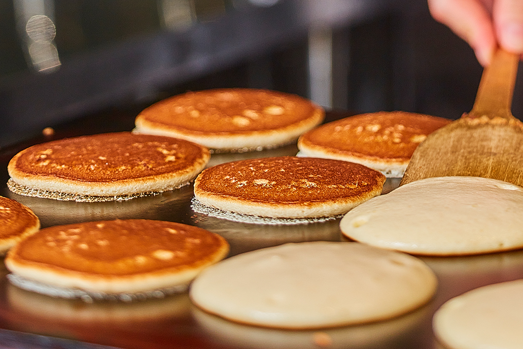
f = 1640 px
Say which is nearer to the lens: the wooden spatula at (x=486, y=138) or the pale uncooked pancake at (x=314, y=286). The pale uncooked pancake is closer to the camera.
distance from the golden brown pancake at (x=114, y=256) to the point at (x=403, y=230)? Best guess: 5.7 inches.
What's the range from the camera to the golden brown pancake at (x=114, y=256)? Roughly 30.7 inches from the viewpoint.
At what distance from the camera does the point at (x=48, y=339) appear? I'd estimate 27.7 inches.
